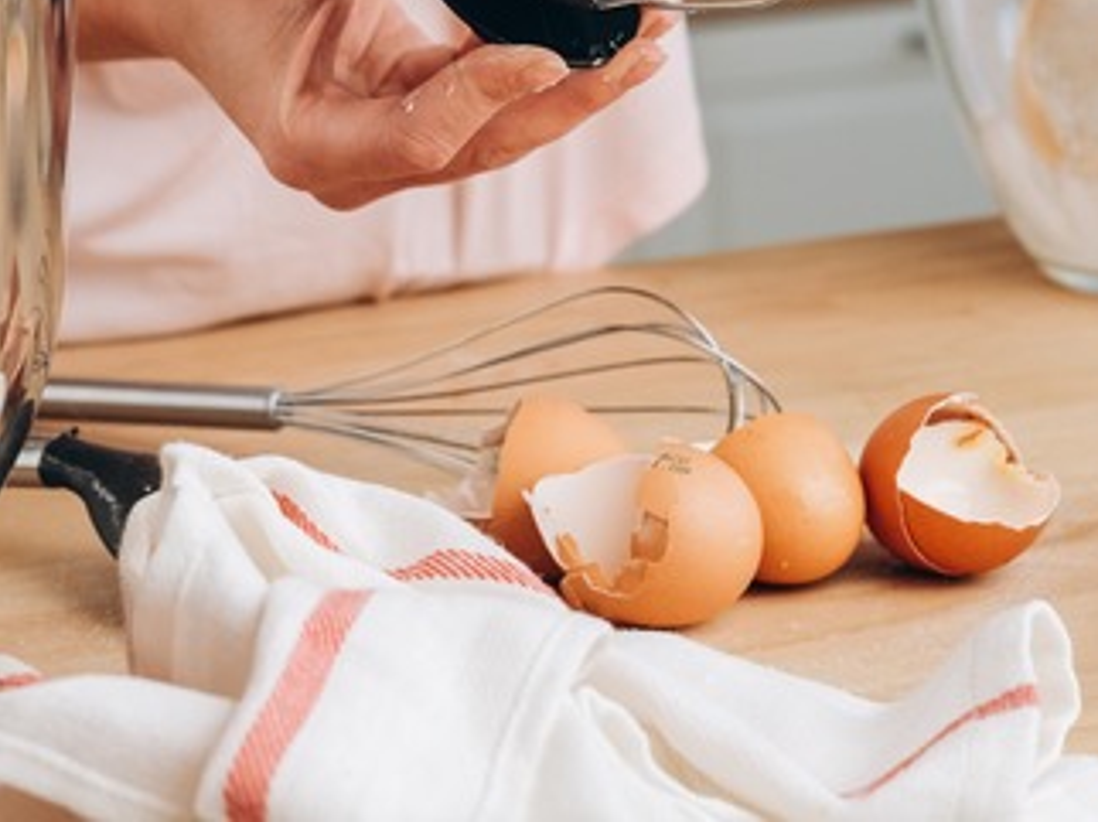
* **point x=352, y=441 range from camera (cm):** 129
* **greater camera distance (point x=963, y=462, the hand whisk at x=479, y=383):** hand whisk at x=479, y=383
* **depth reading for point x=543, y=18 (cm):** 118
